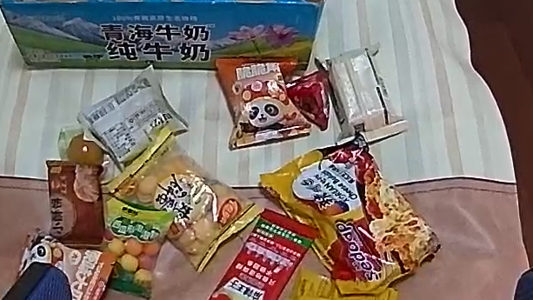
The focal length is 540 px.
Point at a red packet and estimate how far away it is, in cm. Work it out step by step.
Position in the image: (258, 275)
Opposite edges: (231, 263), (281, 292)
Apparent span = √((281 − 231)² + (292 − 263)²) = 58 px
True span ≈ 5.1 cm
Distance from the camera = focal length × true span / apparent span = 540 × 5.1 / 58 = 47.5 cm
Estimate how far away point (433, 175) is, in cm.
51.6
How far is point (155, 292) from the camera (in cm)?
45.6
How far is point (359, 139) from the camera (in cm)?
53.5
